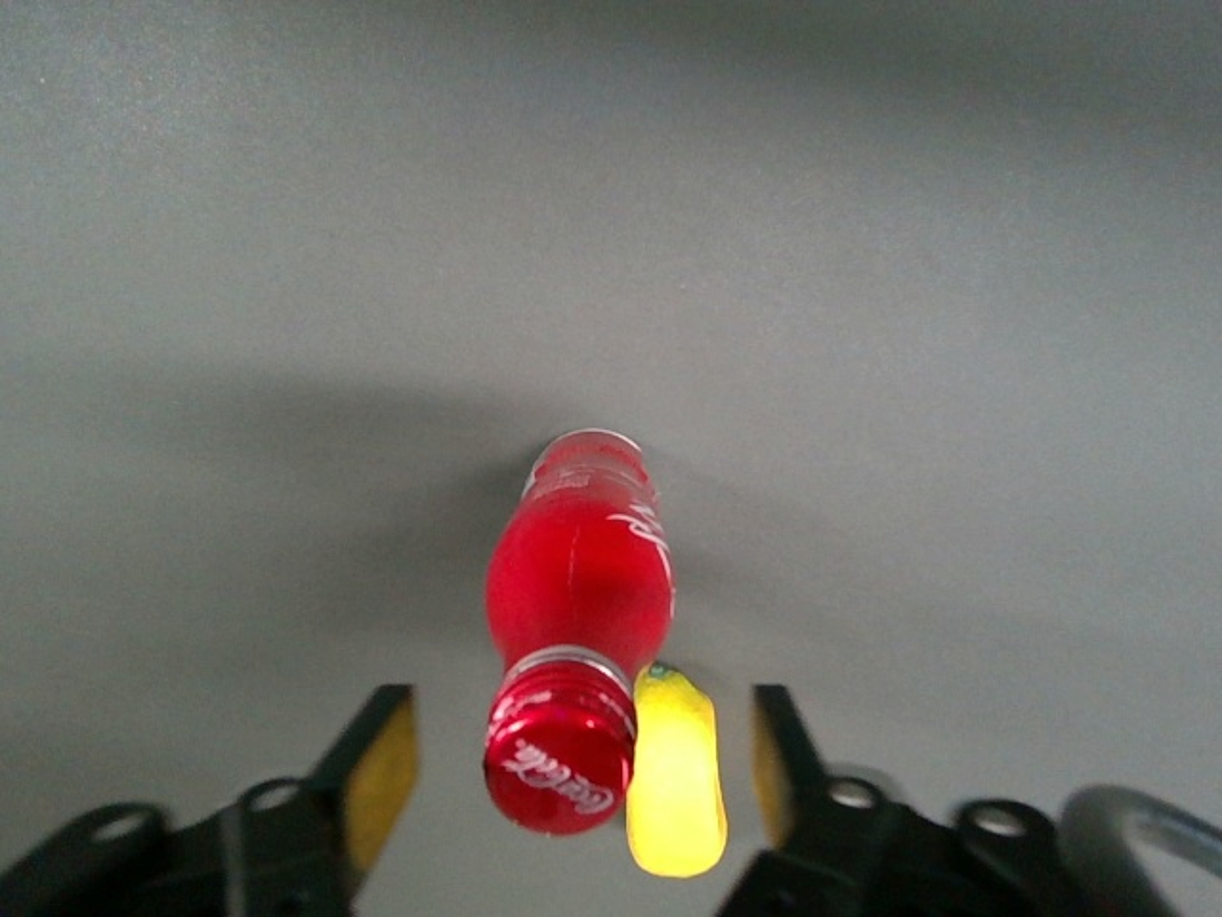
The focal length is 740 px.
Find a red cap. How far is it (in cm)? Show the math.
Position in the image: (562, 725)
Endpoints: (550, 834), (569, 659)
Apparent size = sqrt((569 - 550)^2 + (834 - 659)^2) = 176 px
Actual size ≈ 2.9 cm
Depth = focal length * actual size / apparent size = 740 * 2.9 / 176 = 12.2 cm
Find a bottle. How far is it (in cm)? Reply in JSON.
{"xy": [579, 597], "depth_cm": 15.9}
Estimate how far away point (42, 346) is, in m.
0.27
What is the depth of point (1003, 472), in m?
0.29
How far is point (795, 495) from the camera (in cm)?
29.2
